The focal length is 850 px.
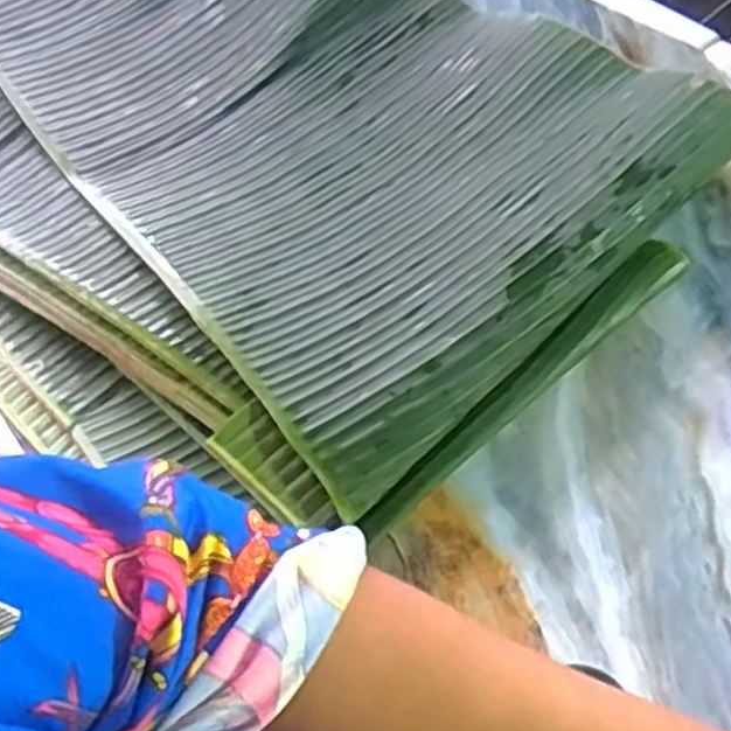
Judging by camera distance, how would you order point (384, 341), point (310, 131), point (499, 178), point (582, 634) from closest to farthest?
1. point (582, 634)
2. point (384, 341)
3. point (499, 178)
4. point (310, 131)

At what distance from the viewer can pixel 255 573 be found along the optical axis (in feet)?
0.980

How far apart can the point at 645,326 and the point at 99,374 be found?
13.55 inches

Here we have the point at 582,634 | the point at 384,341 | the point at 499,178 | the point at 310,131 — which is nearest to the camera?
the point at 582,634

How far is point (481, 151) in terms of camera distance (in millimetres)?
575

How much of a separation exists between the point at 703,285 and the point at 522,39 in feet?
0.759

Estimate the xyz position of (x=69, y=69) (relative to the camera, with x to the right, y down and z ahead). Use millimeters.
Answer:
(-237, -237, 667)

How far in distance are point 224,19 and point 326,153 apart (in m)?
0.185

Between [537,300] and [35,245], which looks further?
[35,245]

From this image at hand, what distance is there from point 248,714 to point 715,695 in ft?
0.827

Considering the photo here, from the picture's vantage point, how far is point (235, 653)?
0.931ft

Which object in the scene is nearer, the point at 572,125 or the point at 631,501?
the point at 631,501

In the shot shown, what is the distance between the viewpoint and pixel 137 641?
0.254 m

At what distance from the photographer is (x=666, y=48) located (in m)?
0.640

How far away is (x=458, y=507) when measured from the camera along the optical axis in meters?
0.480

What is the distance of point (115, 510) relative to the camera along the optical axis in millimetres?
281

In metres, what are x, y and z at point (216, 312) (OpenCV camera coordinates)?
(-0.089, -0.032, 0.500)

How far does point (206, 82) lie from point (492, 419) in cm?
36.2

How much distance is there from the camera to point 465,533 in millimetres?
474

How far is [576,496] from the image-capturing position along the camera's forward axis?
1.572 ft

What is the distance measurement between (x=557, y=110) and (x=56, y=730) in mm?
497

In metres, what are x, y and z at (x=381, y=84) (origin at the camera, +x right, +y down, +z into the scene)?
(0.012, -0.214, 0.639)

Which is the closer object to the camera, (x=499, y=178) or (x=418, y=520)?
(x=418, y=520)
